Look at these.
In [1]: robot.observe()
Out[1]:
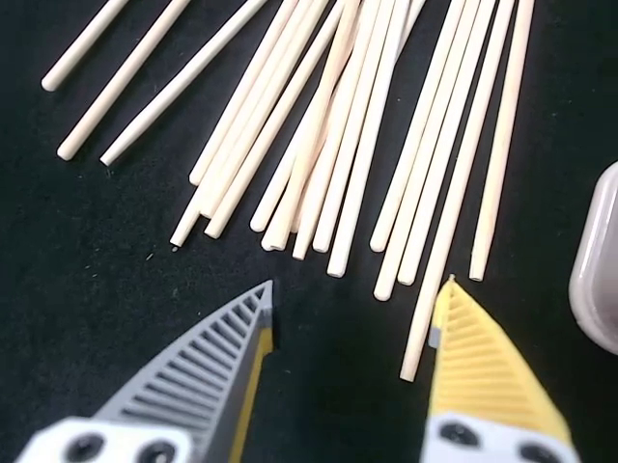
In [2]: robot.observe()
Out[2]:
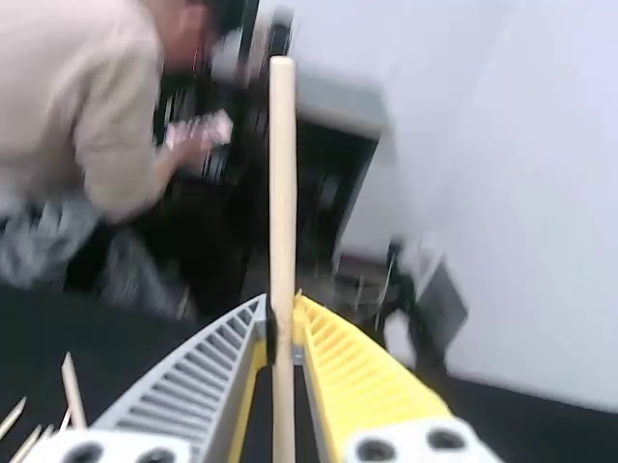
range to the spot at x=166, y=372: 9.2 centimetres.
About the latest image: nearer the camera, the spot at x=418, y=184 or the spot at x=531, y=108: The spot at x=531, y=108.
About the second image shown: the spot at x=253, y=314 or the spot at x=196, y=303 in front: The spot at x=253, y=314.
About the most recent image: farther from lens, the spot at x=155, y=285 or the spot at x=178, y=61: The spot at x=155, y=285.
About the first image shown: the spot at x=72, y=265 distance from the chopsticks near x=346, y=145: 11.9 centimetres.
